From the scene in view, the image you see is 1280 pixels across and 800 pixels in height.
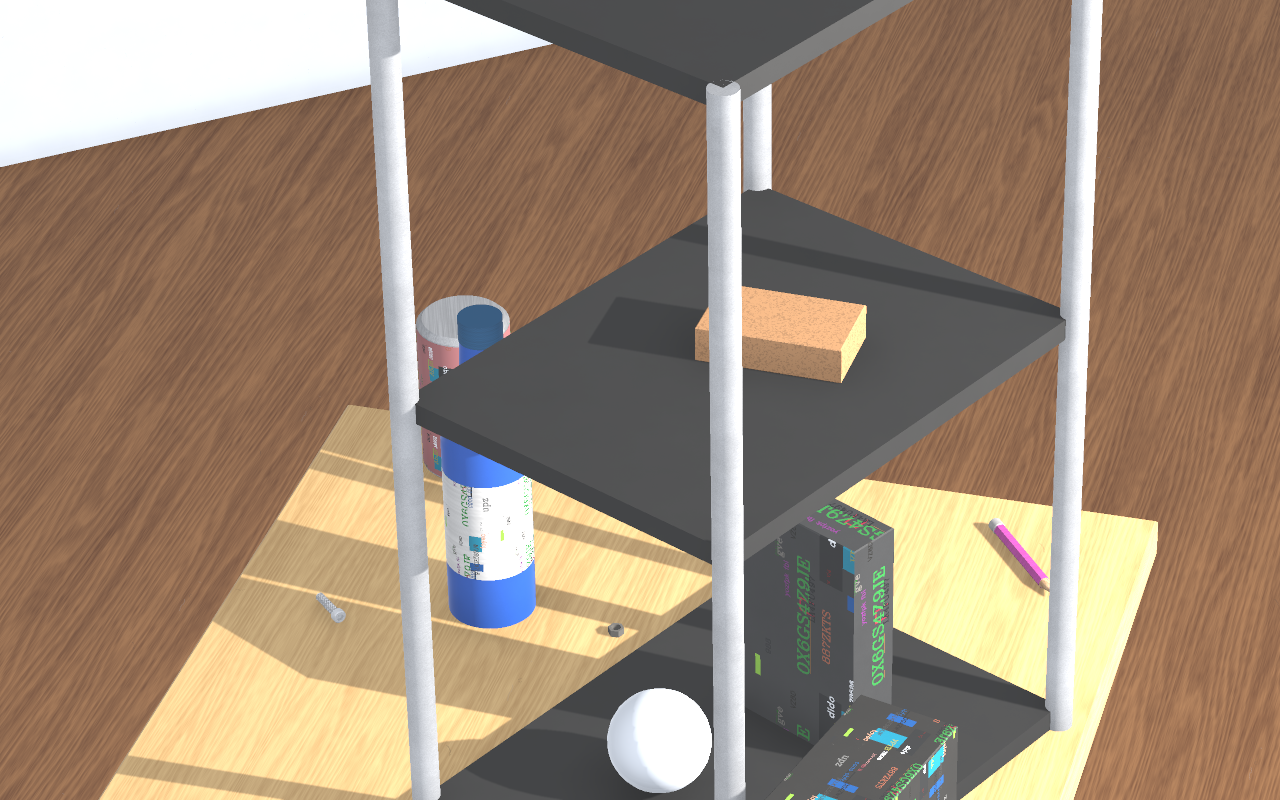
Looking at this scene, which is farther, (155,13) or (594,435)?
(155,13)

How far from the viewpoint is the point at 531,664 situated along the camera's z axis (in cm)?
299.5

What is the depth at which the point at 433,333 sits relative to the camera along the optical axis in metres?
3.121

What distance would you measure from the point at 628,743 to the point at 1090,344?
7.139 feet

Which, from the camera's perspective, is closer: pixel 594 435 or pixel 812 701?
pixel 594 435

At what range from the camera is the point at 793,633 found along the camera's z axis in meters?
2.856

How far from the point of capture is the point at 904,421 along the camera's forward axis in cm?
265.9

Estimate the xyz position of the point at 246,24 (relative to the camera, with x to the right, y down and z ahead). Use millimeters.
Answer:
(-471, -449, 5332)

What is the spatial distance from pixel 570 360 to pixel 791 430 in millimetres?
156

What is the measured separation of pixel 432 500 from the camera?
3163 millimetres

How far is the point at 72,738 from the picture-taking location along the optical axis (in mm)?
4342

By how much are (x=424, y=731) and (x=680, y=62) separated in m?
0.585

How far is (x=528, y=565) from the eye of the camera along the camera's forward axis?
3.021 meters

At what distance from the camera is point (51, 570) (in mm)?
4583

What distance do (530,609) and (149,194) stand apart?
227.8cm

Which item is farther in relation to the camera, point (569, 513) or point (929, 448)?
point (929, 448)

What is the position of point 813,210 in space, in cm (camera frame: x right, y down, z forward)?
(11.2, -12.2, 287.1)
